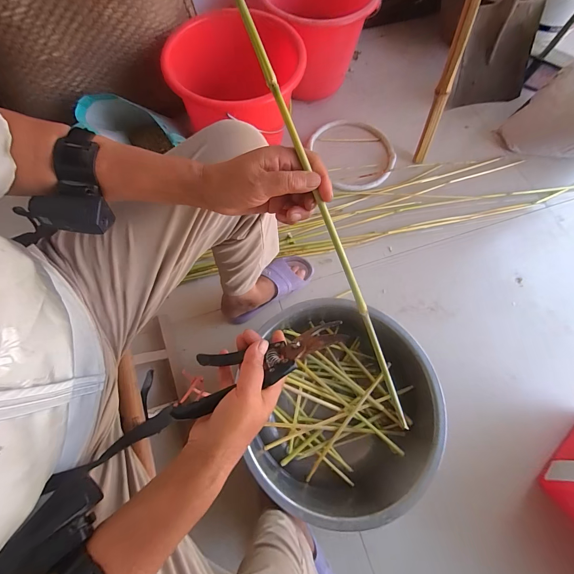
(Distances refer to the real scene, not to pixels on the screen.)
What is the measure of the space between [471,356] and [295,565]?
0.651 meters

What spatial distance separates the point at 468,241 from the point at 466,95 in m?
0.528

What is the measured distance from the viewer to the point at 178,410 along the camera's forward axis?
31.5cm

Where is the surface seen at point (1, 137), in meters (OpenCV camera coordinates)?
(-0.249, -0.131, 0.247)

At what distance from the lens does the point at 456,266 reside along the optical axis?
89.6 centimetres

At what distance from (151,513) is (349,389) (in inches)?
20.14

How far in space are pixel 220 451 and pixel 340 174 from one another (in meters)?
0.834

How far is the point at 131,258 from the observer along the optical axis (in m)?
0.382

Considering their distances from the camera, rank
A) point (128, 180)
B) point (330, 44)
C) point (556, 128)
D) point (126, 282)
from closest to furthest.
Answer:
1. point (128, 180)
2. point (126, 282)
3. point (330, 44)
4. point (556, 128)

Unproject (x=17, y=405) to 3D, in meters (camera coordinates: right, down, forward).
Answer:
(-0.189, 0.082, 0.214)

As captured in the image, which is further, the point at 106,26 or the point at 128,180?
the point at 106,26

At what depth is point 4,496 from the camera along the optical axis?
203mm

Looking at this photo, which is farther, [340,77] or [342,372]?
[340,77]

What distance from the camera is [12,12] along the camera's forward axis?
60.8 cm

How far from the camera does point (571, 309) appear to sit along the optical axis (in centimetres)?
88.8

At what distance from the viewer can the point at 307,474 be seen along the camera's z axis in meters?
0.686

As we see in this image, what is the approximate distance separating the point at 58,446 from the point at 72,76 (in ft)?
2.978

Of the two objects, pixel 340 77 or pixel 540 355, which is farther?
pixel 340 77

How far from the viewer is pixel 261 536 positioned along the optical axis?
0.485 metres

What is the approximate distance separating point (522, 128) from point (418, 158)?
0.325 m

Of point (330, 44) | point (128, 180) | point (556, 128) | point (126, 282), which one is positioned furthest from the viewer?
point (556, 128)

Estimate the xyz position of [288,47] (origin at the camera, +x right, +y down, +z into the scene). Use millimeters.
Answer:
(2, -540, 671)

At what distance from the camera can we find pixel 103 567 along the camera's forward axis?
247 mm
